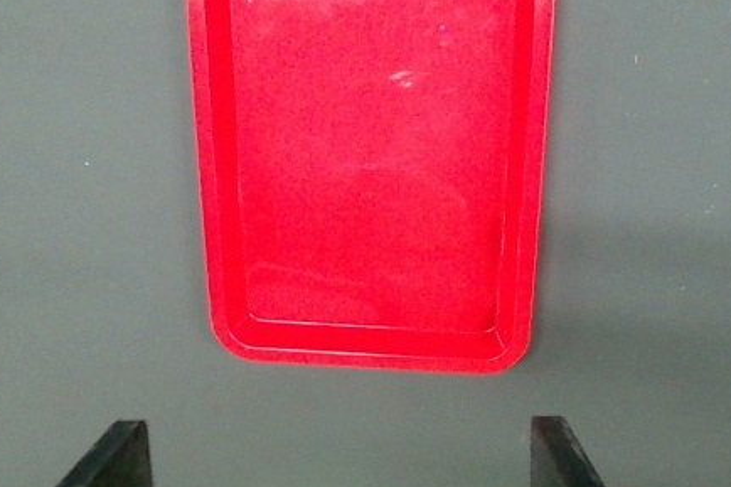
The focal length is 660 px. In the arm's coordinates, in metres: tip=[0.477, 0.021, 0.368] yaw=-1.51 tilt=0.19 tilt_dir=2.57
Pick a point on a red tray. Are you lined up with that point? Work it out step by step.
Red tray: pixel (373, 73)
Going straight down, the gripper lands at: (424, 179)
Offset right in the image ≈ -0.040 m
Offset up in the image ≈ 0.085 m
Image right, in the arm's axes = (cos(yaw), sin(yaw)) = (cos(-1.51), sin(-1.51)) = (0.061, -0.998)
Image up, in the arm's axes = (-sin(yaw), cos(yaw)) = (0.998, 0.061)
Move = offset right · image right + offset up · image up = -0.040 · (0.061, -0.998) + 0.085 · (0.998, 0.061) = (0.082, 0.045) m
Target = tip + move = (0.477, 0.021) + (0.082, 0.045) = (0.559, 0.066) m
Length of the move = √(0.082² + 0.045²) = 0.094 m
Lined up (within 0.02 m)? 0.094 ≥ 0.02, so no
